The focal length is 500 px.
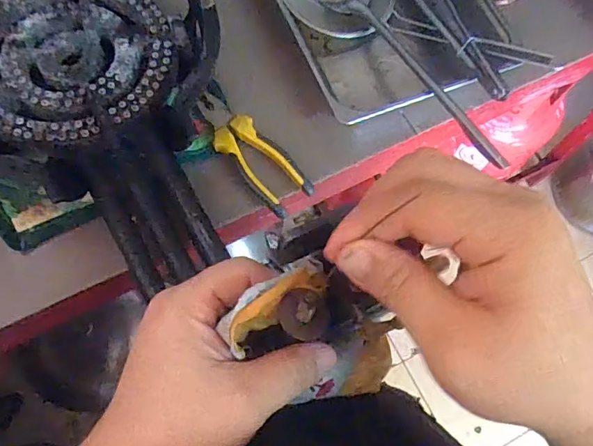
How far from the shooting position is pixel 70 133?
532 mm

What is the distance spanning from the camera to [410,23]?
0.687 m

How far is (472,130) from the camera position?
567 mm

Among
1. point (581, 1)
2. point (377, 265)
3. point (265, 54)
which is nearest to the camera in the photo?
point (377, 265)

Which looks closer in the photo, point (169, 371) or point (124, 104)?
point (169, 371)

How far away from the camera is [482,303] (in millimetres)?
197

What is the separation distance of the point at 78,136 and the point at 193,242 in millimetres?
167

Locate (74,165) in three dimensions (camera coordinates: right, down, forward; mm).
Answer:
(-234, -61, 527)

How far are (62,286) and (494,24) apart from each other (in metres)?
0.633

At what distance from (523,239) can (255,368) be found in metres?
0.137

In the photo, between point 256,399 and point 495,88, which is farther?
point 495,88

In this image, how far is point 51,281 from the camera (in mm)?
564

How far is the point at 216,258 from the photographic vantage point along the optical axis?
0.509m

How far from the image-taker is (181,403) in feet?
0.758

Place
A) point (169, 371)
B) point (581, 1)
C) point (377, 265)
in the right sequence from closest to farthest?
1. point (377, 265)
2. point (169, 371)
3. point (581, 1)

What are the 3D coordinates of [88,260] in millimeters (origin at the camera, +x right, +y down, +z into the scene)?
(-240, 44, 575)

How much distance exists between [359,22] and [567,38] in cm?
35.1

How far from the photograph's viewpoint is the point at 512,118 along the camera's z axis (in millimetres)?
1183

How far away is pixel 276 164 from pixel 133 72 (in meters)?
0.192

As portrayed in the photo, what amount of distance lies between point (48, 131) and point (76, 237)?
0.400 feet

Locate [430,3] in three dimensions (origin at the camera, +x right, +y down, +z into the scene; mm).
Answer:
(182, -298, 678)

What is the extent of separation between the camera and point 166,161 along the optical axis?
54.7 centimetres

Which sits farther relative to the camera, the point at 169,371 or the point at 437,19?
the point at 437,19
